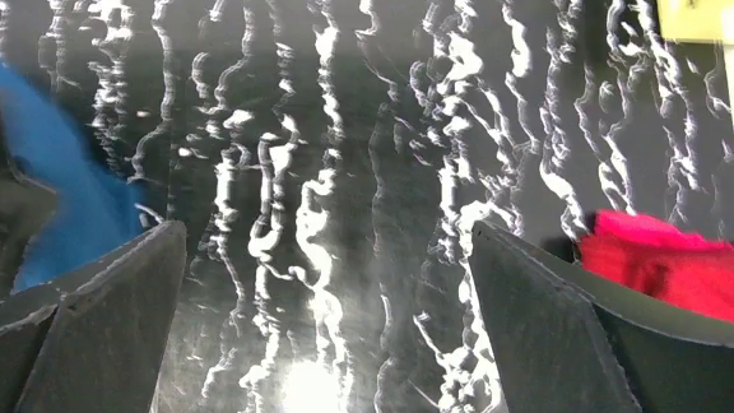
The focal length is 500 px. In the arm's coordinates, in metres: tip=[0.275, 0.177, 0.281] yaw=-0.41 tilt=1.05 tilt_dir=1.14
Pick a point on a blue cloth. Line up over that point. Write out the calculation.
Blue cloth: at (94, 221)
Where the gripper would land: (315, 252)
Error right in the image ≈ -0.166 m
Error up in the image ≈ 0.024 m
Image right, in the arm's axes = (cos(yaw), sin(yaw)) = (cos(-0.41), sin(-0.41)) = (0.917, -0.399)
Image up, in the arm's axes = (-sin(yaw), cos(yaw)) = (0.399, 0.917)
Move = error right × image right + error up × image up = -0.166 × (0.917, -0.399) + 0.024 × (0.399, 0.917) = (-0.143, 0.088) m
New position = tip + move = (0.275, 0.177) + (-0.143, 0.088) = (0.132, 0.265) m
Length of the move = √((-0.143)² + 0.088²) = 0.168 m
Already lined up (within 0.02 m)? 0.168 ≥ 0.02, so no
